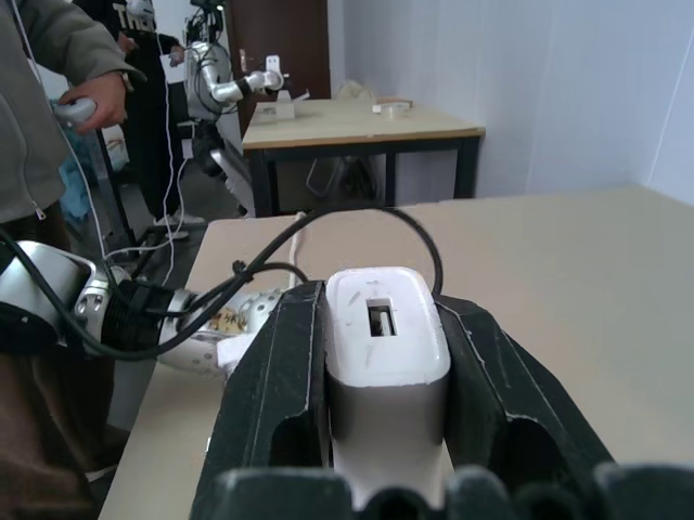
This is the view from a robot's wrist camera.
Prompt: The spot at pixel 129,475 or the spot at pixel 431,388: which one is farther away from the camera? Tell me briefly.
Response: The spot at pixel 129,475 sits farther back.

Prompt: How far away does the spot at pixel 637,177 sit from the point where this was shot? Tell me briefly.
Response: Its depth is about 80.2 cm.

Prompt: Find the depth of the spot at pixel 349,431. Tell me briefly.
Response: I'd say 7.8 cm.

